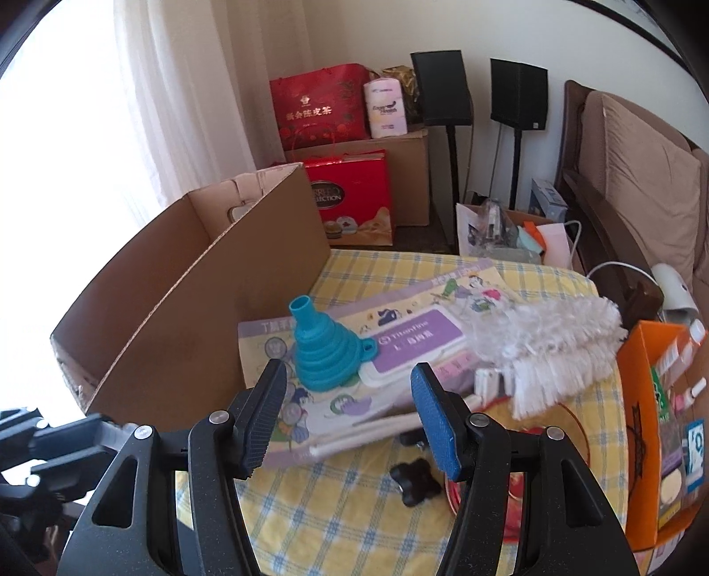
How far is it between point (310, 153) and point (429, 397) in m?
0.693

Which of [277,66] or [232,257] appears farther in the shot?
[277,66]

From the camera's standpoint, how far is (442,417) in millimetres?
78

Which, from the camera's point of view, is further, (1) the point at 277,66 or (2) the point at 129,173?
(1) the point at 277,66

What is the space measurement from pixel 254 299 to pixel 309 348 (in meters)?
0.077

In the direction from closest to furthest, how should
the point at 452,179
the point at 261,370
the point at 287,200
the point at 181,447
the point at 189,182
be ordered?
the point at 181,447 < the point at 261,370 < the point at 287,200 < the point at 189,182 < the point at 452,179

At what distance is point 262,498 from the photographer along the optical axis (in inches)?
6.83

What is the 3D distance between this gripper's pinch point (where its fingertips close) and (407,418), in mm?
79

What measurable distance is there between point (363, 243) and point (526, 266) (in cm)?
45.8

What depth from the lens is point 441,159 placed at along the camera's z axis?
2.702ft

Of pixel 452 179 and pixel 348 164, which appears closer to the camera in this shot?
pixel 348 164

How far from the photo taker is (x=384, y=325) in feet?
0.870

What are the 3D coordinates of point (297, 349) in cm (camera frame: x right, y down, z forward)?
(-4.1, 4.5, 21.7)

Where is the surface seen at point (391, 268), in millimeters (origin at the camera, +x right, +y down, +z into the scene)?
(59, -34, 359)

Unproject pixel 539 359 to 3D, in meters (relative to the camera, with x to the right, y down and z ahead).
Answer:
(0.139, 0.047, 0.158)

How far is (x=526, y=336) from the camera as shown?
16.6 cm

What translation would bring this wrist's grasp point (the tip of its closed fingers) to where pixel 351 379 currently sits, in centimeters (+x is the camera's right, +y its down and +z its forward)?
(0.2, 3.5, 9.0)

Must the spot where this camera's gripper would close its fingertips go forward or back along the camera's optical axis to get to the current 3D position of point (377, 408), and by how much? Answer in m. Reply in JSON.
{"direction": "forward", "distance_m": 0.057}

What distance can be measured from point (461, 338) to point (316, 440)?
148 millimetres

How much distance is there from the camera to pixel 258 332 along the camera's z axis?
0.241 metres

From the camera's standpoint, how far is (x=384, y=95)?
546 mm

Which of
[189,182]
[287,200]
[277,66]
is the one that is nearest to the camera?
[287,200]

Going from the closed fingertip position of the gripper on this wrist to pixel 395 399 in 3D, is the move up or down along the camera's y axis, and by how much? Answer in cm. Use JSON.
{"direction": "down", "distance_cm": 4.2}

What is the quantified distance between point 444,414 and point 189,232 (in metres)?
0.478

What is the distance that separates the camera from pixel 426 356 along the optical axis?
0.705 feet

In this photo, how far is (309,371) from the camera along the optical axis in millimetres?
213

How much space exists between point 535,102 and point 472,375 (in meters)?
0.836
